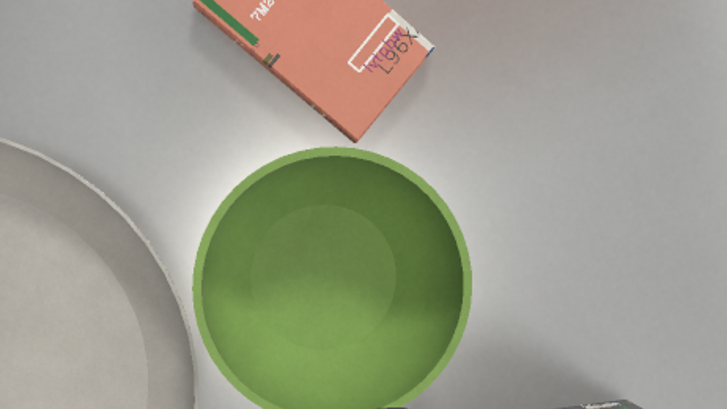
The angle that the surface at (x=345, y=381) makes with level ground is 56 deg.
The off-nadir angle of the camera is 9 deg.
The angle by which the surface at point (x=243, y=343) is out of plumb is 33 deg.
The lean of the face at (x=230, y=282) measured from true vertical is 39 deg.
